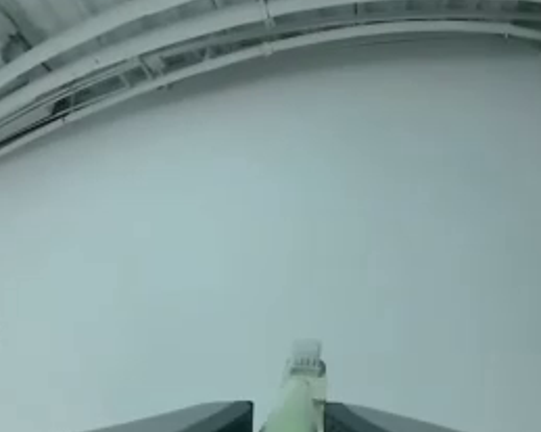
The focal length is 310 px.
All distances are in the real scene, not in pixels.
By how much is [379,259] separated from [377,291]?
9.6 cm

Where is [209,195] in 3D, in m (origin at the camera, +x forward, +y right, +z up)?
(1.154, -0.223, 0.078)

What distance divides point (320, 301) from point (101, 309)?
2.513 feet

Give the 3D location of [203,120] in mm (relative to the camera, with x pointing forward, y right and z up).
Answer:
(1407, -304, 438)

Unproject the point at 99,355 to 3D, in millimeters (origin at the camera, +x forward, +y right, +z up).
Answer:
(917, -577, -452)

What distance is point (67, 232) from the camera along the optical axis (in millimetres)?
1269

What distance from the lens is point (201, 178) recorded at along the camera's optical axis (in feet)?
3.982

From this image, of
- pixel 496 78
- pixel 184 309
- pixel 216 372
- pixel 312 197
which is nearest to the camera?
pixel 216 372

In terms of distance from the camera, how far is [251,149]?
4.018 ft

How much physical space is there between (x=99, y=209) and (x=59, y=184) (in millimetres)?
415

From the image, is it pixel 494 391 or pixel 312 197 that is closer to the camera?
pixel 494 391

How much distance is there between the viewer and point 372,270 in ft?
2.775

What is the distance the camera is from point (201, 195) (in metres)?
1.168

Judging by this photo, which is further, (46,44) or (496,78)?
(46,44)

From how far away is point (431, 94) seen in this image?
3.807ft

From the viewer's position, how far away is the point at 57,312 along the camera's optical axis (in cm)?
105.8

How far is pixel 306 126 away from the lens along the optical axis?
1.219 m

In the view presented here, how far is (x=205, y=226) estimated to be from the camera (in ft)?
3.549

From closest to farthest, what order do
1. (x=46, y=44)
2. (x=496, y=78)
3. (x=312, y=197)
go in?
1. (x=312, y=197)
2. (x=496, y=78)
3. (x=46, y=44)

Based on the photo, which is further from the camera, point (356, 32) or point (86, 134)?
point (86, 134)

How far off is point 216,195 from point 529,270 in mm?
1046

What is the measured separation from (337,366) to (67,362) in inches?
36.17

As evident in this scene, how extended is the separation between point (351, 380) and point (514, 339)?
44.4cm
